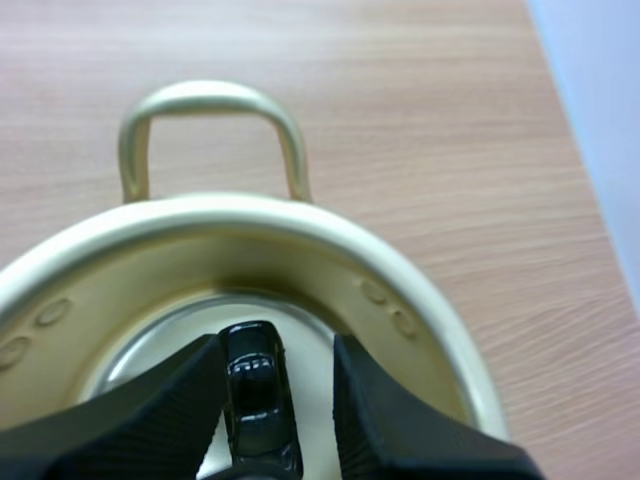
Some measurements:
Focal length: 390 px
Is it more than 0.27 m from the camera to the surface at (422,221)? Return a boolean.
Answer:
false
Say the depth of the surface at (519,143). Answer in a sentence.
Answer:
The photo places the surface at (519,143) at a depth of 0.232 m.
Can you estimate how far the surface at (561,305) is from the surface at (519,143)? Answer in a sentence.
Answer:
The vector from the surface at (519,143) to the surface at (561,305) has a length of 0.097 m.
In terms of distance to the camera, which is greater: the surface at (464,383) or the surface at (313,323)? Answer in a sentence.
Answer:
Between the surface at (313,323) and the surface at (464,383), the one that lies farther from the camera is the surface at (313,323).
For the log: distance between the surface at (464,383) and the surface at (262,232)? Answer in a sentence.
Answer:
The distance of the surface at (464,383) from the surface at (262,232) is about 0.078 m.
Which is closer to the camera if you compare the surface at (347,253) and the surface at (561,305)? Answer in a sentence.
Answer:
Of the surface at (347,253) and the surface at (561,305), the camera is closer to the surface at (347,253).
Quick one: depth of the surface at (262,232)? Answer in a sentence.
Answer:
The distance between the lens and the surface at (262,232) is 0.123 m.
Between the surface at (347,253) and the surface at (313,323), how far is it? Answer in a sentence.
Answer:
The distance from the surface at (313,323) to the surface at (347,253) is 0.066 m.
